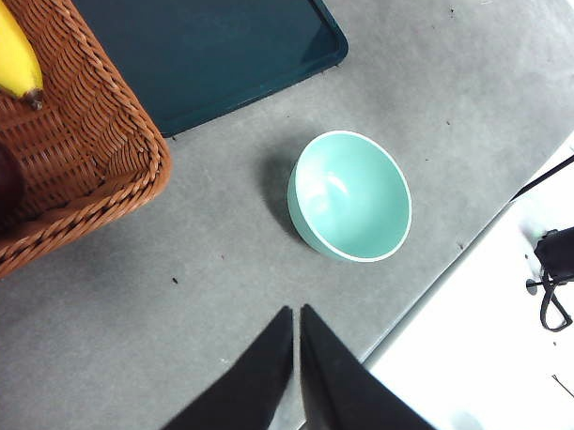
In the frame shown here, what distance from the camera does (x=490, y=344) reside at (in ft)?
1.494

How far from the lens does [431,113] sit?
0.529 meters

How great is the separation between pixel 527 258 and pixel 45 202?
518 millimetres

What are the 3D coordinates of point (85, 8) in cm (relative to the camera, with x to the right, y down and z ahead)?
(-17.0, -17.5, 36.7)

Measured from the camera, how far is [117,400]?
0.295m

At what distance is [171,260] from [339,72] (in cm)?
28.5

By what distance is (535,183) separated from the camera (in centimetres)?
57.9

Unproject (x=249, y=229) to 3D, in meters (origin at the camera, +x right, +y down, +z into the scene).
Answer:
(-0.033, 0.013, 0.375)

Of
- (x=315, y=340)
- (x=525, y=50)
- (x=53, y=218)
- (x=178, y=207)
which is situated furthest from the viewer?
(x=525, y=50)

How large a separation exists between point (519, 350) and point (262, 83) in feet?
1.320

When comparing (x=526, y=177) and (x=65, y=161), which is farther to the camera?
(x=526, y=177)

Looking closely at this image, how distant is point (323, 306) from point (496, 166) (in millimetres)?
328

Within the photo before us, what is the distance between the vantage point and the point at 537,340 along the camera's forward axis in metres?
0.487

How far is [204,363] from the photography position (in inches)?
12.81

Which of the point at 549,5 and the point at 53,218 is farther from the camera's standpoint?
the point at 549,5

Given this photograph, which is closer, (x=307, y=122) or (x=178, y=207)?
(x=178, y=207)

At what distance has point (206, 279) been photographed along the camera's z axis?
0.345 m

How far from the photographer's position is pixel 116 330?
30.7 centimetres

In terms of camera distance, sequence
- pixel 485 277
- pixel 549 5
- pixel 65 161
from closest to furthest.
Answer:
pixel 65 161, pixel 485 277, pixel 549 5

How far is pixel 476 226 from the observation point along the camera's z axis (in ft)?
1.644

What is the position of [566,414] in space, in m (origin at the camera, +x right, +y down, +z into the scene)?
(0.314, 0.225, 0.473)

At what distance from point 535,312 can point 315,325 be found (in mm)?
493

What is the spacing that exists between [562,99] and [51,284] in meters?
0.753
